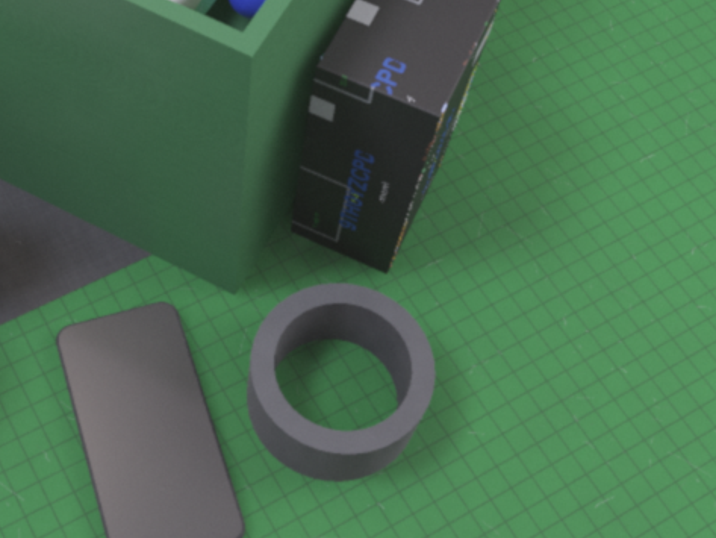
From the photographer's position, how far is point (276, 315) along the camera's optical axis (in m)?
0.580

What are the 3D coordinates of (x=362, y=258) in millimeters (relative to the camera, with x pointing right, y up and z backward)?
(3, 7, -653)

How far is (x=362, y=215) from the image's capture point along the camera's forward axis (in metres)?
0.615

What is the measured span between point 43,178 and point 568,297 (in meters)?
0.333

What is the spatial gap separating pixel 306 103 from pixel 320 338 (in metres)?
0.140

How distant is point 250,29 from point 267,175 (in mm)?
130

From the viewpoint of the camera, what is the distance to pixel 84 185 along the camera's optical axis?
609 millimetres

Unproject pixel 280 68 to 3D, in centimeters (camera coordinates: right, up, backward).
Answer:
(-3.7, 9.5, -49.9)

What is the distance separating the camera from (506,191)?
70.1 cm

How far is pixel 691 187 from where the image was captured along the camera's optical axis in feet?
2.370

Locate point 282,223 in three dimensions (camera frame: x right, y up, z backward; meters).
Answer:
(-0.048, 0.029, -0.666)

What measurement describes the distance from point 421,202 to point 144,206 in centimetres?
18.3

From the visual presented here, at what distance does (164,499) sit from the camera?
0.561m

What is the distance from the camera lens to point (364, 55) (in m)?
0.530

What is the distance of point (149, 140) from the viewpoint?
536 mm

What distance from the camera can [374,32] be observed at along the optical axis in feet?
1.766
